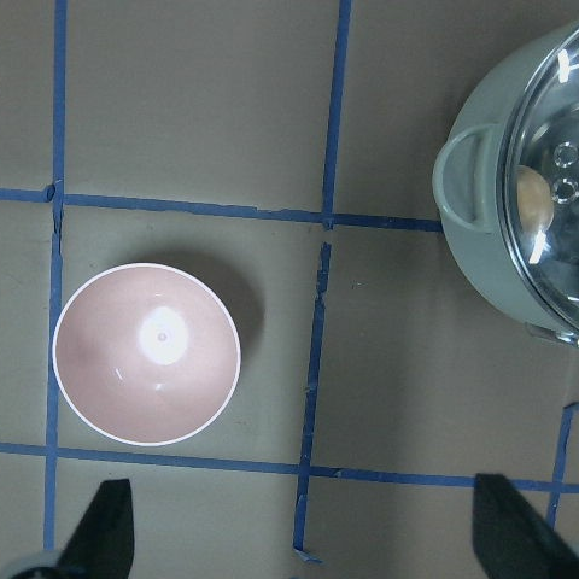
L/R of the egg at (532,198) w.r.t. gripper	Right
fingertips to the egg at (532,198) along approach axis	0.268 meters
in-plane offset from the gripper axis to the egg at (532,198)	0.191 meters right, 0.097 meters up
